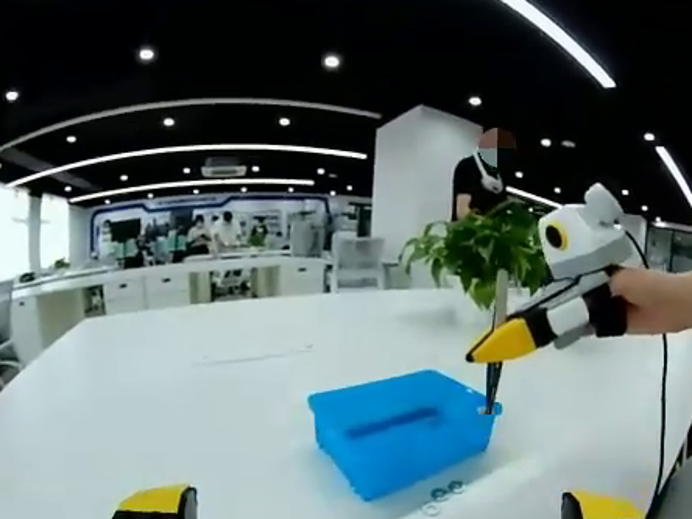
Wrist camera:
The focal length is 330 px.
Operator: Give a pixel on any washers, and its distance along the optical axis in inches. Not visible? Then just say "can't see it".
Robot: (443,491), 9 in
